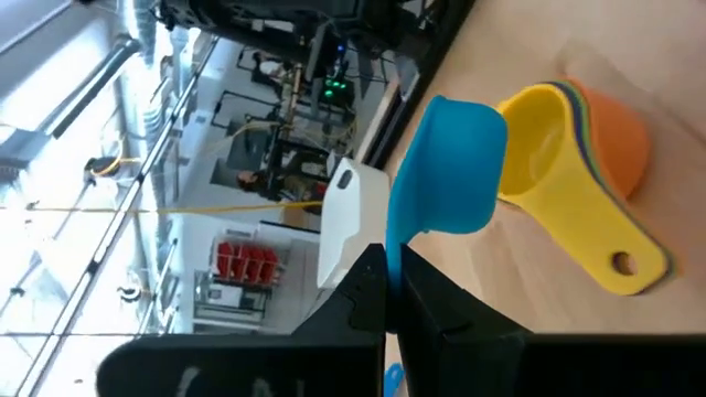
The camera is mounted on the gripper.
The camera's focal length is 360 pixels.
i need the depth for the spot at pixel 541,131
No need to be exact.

around 23 cm

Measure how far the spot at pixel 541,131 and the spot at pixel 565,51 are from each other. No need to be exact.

around 11 cm

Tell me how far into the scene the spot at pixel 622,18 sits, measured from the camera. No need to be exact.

around 24 cm

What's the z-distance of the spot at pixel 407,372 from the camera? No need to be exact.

around 8 cm

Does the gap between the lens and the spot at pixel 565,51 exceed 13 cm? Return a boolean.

true

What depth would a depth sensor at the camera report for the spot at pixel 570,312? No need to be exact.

around 23 cm

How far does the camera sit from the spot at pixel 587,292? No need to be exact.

around 23 cm

